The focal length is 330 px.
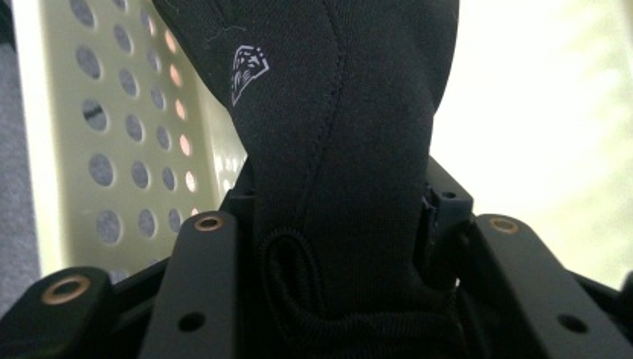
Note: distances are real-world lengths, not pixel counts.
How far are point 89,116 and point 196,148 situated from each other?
0.053m

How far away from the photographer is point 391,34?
0.071 m

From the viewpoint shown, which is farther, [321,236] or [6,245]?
[6,245]

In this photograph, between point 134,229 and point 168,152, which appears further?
point 168,152

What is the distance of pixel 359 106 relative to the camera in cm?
6.9

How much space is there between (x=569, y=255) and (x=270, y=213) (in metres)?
0.130

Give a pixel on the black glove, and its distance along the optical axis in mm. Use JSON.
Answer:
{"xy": [336, 150], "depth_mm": 69}

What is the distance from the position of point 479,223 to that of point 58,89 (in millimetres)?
103

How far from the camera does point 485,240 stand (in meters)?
0.070

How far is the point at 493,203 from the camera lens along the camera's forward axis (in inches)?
5.36

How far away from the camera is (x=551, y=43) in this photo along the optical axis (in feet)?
0.462

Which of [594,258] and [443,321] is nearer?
[443,321]

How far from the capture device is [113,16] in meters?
0.101

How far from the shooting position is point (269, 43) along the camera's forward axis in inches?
2.86

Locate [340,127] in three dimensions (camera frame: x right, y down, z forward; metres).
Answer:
(0.005, -0.011, 0.069)

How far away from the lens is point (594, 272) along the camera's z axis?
0.132m

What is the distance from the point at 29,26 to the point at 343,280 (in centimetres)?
9.2

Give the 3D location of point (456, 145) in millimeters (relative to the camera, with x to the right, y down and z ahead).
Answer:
(58, -14, 138)
